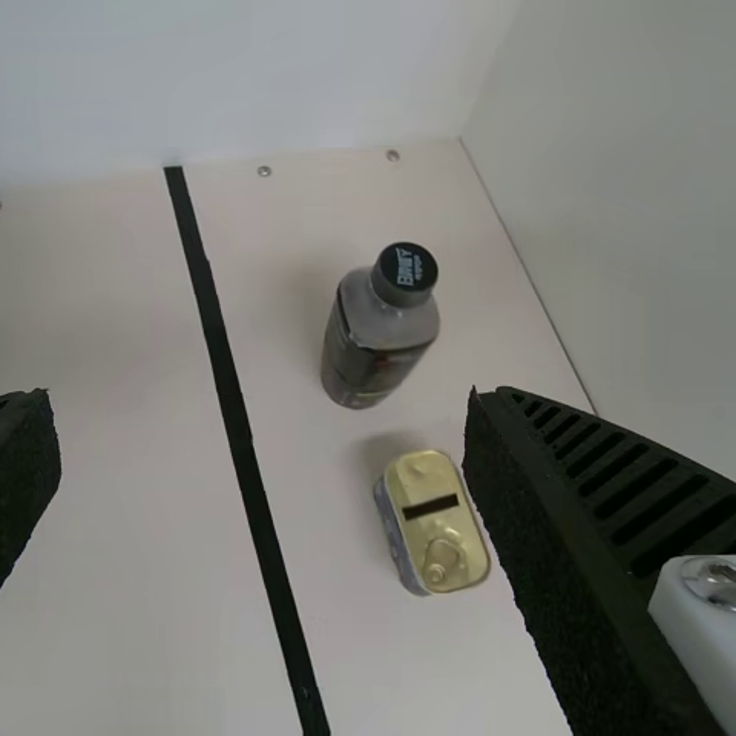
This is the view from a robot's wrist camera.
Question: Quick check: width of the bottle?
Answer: 7.3 cm.

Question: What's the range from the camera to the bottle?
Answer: 40.1 cm.

